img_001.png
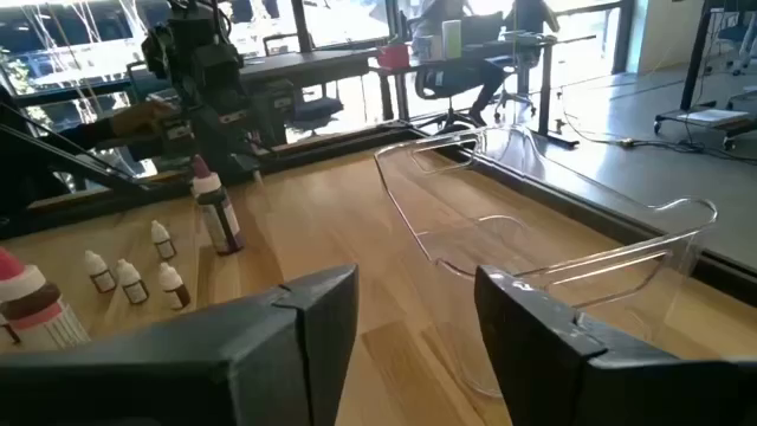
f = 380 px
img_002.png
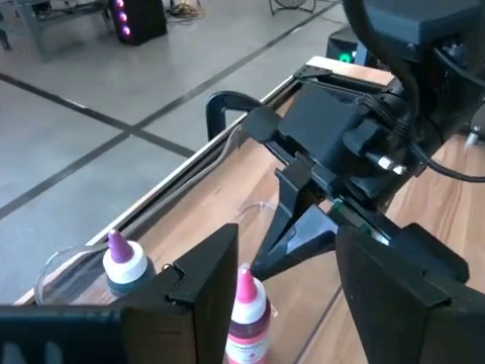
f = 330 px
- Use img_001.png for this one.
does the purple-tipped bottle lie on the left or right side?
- left
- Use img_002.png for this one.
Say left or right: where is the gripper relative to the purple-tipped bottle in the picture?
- right
